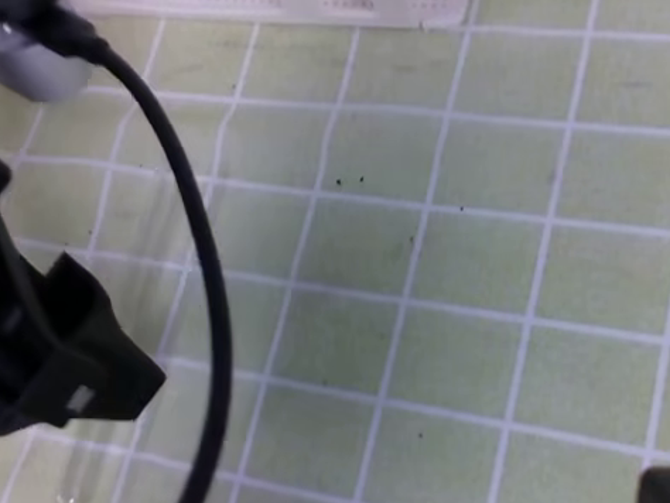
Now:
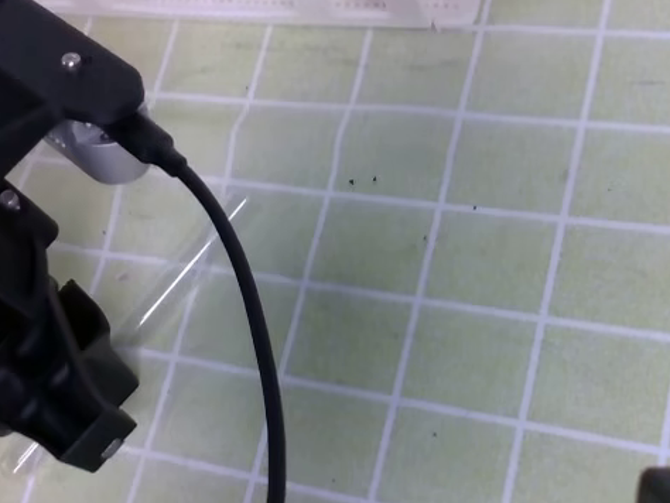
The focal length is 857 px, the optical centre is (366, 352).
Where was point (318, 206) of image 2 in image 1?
[305, 207]
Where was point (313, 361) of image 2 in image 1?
[299, 361]
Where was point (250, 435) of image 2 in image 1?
[236, 436]
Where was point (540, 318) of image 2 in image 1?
[526, 319]
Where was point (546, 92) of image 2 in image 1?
[533, 93]
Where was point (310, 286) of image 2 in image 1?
[296, 286]
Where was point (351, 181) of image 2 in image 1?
[338, 181]
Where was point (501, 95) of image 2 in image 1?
[488, 96]
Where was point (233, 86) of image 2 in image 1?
[221, 85]
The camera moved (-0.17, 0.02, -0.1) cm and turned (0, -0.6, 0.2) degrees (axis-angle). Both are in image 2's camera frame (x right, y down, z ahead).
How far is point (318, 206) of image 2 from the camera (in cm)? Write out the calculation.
Same point in image 1: (305, 207)
Lens distortion: small
With the camera's turn undone = (305, 207) rotated by (0, 0.6, -0.2) degrees = (314, 207)
Disparity in x = 314 − 318 = -4 px, too small to triangulate
Estimated depth ≈ 34.0 cm
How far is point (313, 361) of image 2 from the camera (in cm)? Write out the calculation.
Same point in image 1: (299, 361)
Lens distortion: small
With the camera's turn undone = (299, 361) rotated by (0, 0.6, -0.2) degrees = (308, 361)
Disparity in x = 308 − 313 = -5 px, too small to triangulate
Estimated depth ≈ 32.3 cm
